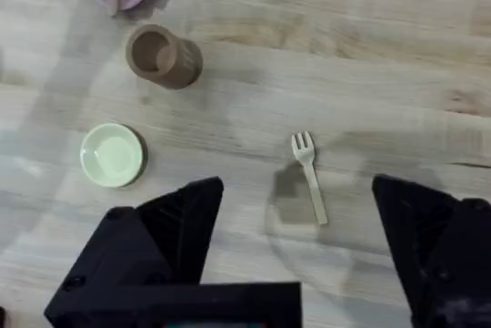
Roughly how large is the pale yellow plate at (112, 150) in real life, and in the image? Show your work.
Actual size ≈ 7.9 cm
Edges: (111, 123), (111, 187)
Apparent size = 187 − 123 = 64 px
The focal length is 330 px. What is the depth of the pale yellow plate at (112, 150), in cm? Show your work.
Distance = focal length × actual size / apparent size = 330 × 7.9 / 64 = 40.7 cm
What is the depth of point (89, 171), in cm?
41.2
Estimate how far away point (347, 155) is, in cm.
39.8
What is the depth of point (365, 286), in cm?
39.9
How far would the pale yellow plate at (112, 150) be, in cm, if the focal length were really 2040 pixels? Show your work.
Distance = focal length × actual size / apparent size = 2040 × 7.9 / 64 = 251.8 cm
